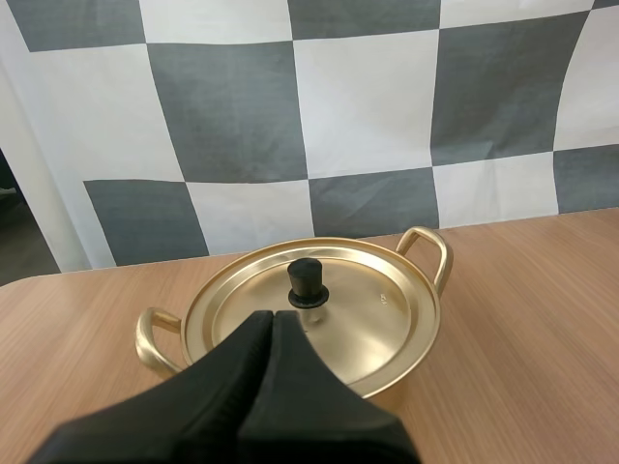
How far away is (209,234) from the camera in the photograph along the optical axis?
511 mm

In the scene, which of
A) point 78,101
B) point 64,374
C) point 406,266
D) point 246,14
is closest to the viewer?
point 406,266

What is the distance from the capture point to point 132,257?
0.55 metres

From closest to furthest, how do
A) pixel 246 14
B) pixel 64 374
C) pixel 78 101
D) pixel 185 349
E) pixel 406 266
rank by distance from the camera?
pixel 185 349
pixel 406 266
pixel 64 374
pixel 246 14
pixel 78 101

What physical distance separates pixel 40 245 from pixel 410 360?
2513 mm

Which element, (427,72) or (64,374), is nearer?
(64,374)

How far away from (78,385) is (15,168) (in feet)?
1.03

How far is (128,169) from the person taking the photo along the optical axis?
47.5cm

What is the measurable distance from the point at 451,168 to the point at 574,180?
162 mm

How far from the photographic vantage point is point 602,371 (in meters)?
0.27

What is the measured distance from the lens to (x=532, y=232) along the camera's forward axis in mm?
443

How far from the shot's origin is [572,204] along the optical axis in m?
0.48

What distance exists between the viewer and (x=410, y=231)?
0.955ft

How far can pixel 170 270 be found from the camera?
1.448 ft

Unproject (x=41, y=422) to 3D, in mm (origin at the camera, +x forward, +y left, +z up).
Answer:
(274, 202, -141)

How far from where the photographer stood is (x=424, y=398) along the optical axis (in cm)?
26.2

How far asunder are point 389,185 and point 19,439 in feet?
1.36

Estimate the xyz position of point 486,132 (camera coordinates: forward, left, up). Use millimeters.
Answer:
(457, -207, 120)

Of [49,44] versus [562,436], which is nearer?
[562,436]

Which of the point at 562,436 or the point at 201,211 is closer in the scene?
the point at 562,436

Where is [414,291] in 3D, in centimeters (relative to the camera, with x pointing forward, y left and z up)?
(26.1, -6.8, -4.2)

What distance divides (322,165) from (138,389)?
29.6cm

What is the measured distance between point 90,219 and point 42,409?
0.30 metres
